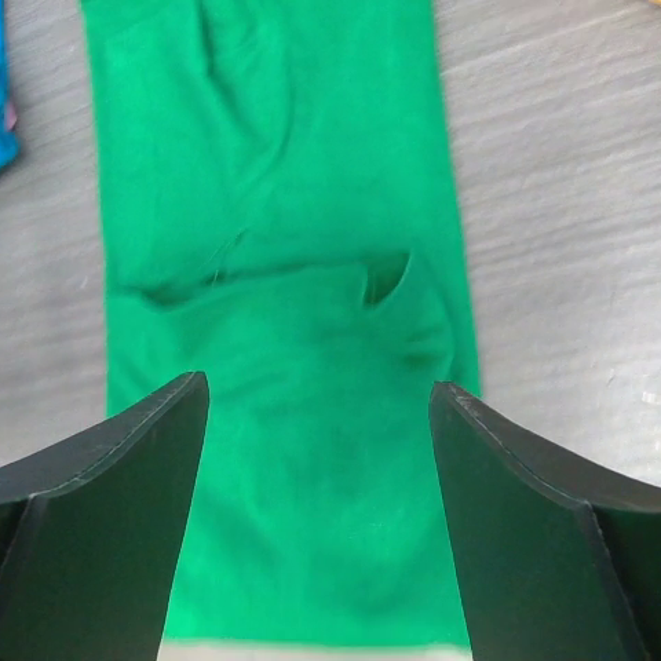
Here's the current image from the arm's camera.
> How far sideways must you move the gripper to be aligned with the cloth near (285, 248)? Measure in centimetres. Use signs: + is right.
-1.9
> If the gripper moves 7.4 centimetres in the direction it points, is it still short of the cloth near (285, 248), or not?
Yes
